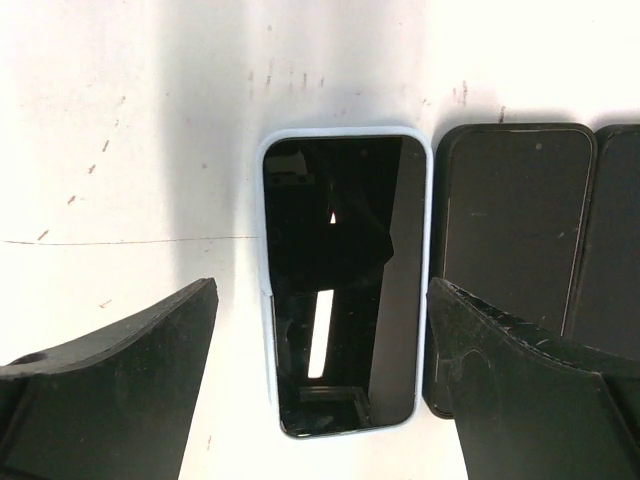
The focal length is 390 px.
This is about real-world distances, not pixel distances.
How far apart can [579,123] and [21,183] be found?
24.9 centimetres

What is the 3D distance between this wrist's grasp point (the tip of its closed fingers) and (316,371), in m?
0.059

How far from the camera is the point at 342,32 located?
15.9 cm

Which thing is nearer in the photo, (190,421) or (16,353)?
(190,421)

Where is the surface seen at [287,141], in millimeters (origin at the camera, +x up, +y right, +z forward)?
(41, -15, 158)

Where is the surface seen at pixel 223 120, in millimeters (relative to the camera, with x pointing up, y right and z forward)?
(50, -42, 161)

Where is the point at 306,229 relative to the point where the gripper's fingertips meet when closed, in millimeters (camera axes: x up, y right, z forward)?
(23, -7, 19)

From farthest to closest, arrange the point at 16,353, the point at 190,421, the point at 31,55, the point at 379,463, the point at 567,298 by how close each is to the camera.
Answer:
the point at 379,463 → the point at 567,298 → the point at 16,353 → the point at 31,55 → the point at 190,421

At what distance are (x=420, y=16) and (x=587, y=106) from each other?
93 millimetres

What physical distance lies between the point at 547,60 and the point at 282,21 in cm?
12.0

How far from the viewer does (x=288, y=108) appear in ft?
0.537

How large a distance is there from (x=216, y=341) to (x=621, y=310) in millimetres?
213

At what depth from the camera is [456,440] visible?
22.6 centimetres

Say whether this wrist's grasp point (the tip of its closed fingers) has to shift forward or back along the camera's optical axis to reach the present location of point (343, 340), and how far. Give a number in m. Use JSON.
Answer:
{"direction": "forward", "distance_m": 0.036}

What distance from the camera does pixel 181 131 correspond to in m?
0.159

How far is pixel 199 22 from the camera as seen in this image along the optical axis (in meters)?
0.150

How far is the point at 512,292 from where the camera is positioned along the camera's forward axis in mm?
192

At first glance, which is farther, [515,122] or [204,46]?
[515,122]

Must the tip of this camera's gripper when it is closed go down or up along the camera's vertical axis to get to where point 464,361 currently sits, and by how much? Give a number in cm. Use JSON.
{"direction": "down", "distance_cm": 1.8}

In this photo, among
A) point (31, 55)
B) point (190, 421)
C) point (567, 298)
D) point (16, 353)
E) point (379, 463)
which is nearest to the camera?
point (190, 421)

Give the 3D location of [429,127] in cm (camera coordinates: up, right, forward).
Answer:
(5.2, 4.7, 17.5)

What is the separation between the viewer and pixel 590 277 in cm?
19.8

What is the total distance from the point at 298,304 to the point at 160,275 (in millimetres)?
63

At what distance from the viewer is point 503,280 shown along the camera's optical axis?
19.0 centimetres

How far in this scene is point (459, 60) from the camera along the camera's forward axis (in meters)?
0.170

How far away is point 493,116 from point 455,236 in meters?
0.058
